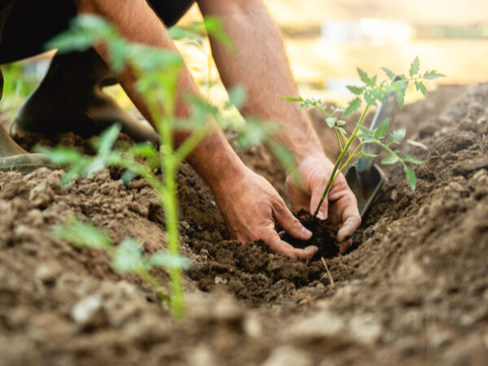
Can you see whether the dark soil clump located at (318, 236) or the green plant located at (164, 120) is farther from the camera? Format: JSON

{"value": "dark soil clump"}

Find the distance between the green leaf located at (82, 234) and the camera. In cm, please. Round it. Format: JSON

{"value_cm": 72}

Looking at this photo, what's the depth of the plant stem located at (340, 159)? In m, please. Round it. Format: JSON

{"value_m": 0.97}

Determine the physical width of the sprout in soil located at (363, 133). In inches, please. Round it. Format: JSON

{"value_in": 8}

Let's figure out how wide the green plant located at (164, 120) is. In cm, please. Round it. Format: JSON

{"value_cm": 23}

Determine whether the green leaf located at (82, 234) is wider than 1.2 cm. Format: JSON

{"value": true}

